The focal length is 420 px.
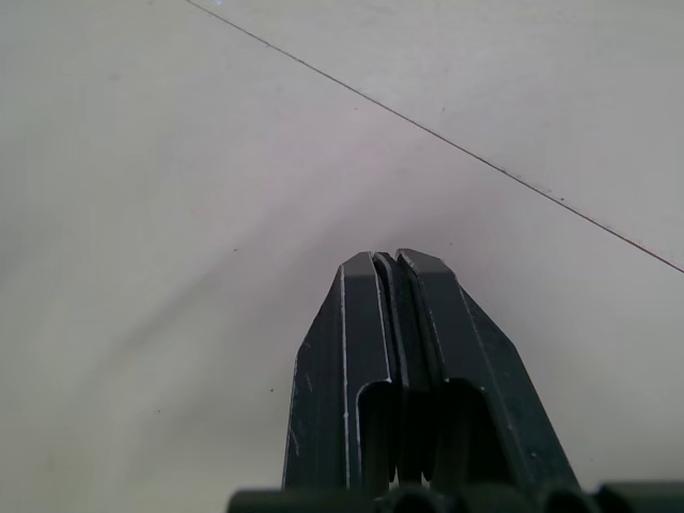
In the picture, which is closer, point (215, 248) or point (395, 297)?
point (395, 297)

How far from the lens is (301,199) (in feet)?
0.430

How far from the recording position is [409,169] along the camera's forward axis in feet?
0.445

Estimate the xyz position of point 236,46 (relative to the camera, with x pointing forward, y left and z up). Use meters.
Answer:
(0.181, 0.046, 0.090)

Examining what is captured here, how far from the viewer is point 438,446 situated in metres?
0.061

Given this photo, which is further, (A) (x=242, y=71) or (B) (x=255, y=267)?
(A) (x=242, y=71)

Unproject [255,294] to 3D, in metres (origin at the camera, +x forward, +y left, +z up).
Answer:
(0.112, 0.023, -0.011)

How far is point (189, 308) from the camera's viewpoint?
0.111 metres

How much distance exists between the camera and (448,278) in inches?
2.88

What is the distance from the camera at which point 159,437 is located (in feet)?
0.275

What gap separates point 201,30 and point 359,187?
0.400 ft

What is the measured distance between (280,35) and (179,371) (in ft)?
0.502

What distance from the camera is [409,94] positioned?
15.9 cm

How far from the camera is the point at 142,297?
115 mm

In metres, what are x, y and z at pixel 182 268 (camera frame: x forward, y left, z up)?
(0.121, 0.046, -0.004)

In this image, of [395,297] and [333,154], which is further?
[333,154]

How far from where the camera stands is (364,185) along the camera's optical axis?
0.132 metres

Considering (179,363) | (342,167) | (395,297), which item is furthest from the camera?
(342,167)

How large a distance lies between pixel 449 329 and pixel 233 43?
171 millimetres

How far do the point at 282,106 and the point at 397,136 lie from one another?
0.148 ft

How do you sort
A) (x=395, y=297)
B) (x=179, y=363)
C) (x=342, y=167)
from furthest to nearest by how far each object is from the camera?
1. (x=342, y=167)
2. (x=179, y=363)
3. (x=395, y=297)

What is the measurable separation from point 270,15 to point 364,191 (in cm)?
12.2

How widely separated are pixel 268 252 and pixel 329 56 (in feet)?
0.328
